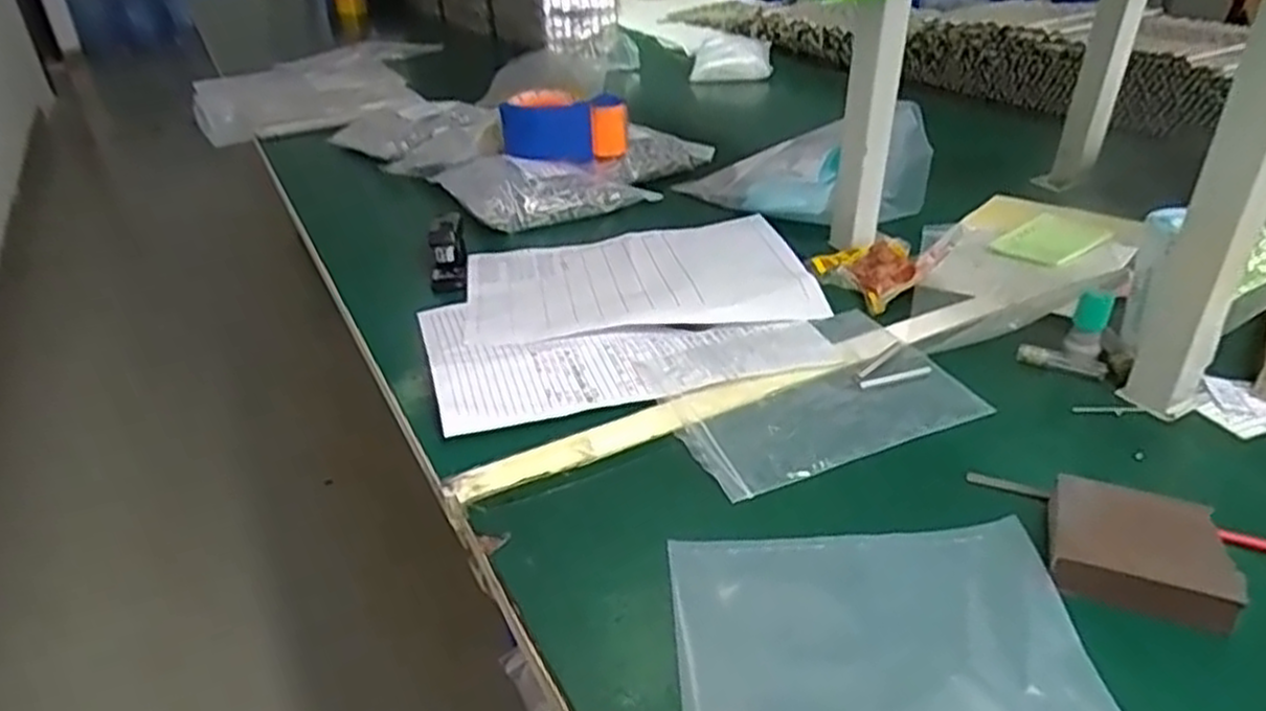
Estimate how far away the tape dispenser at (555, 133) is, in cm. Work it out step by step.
Endpoints: (502, 133), (627, 127)
Physical size ≈ 14.1 cm
Size in the image = √((627 − 502)² + (133 − 127)²) = 125 px
Focal length ≈ 820 px
Depth = focal length × physical size ÷ size in the image = 820 × 14.1 ÷ 125 = 92.5 cm
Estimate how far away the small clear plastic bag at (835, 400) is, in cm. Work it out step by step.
Endpoints: (676, 434), (994, 409)
Physical size ≈ 22.2 cm
Size in the image = √((994 − 676)² + (434 − 409)²) = 319 px
Depth = focal length × physical size ÷ size in the image = 820 × 22.2 ÷ 319 = 57.1 cm
